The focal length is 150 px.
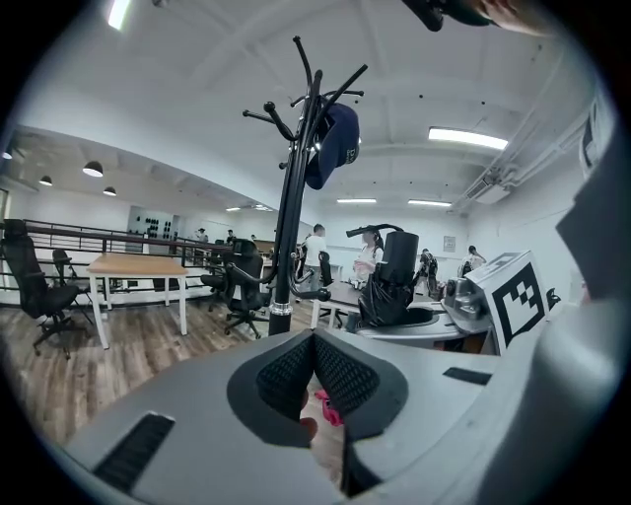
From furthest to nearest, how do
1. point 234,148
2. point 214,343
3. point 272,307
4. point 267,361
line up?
1. point 234,148
2. point 214,343
3. point 272,307
4. point 267,361

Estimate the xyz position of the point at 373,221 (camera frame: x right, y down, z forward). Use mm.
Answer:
(1983, -1074, 4881)

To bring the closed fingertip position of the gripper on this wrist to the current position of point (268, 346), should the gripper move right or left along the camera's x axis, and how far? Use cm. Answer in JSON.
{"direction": "left", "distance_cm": 3.6}

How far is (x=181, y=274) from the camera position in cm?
119.1

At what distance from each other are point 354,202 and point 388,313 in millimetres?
5442

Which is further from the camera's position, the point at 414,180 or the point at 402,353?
the point at 414,180

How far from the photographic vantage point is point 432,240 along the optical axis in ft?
13.746

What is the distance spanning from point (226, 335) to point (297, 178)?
6.305 ft

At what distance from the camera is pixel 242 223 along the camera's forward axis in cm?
515.9

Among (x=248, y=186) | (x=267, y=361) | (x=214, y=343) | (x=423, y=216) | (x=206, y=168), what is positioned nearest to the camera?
(x=267, y=361)

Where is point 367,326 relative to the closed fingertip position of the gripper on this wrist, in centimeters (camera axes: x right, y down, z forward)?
(4.5, 2.3, 2.9)

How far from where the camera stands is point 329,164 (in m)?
0.304

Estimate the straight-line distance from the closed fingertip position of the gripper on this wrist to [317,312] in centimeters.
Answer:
121.7

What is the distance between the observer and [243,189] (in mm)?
2981

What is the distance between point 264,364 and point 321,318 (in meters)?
2.595

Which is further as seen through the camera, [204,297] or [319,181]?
[204,297]

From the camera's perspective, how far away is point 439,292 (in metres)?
3.483

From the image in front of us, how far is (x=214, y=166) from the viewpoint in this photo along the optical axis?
2.278 metres

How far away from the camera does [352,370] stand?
0.064 m

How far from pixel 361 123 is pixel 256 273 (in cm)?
310.6

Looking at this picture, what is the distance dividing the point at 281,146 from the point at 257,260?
2.752m

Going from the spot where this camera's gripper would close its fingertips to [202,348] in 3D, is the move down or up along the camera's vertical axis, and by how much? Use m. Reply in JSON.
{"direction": "down", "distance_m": 0.922}

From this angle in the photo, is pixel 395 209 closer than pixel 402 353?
No

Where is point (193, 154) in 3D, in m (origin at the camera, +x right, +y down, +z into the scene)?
(-2.107, -1.700, 1.857)

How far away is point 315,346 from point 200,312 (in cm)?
252.4

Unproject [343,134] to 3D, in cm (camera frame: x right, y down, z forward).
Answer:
(6.3, -26.8, 28.3)

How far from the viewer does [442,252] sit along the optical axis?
4070 mm
